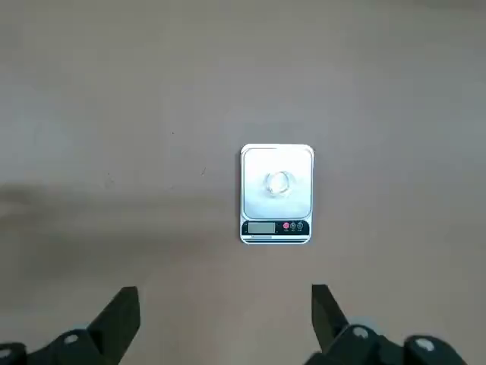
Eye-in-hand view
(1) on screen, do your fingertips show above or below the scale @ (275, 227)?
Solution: below
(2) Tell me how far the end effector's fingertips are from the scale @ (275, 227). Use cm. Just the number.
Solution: 45.0
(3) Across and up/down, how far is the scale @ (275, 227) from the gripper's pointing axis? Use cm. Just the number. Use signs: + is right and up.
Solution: (7.1, -8.5)
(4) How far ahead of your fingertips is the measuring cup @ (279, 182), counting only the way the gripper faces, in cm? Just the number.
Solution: 42.7
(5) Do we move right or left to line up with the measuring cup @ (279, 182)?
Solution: right
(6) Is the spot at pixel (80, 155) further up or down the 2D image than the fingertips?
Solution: up
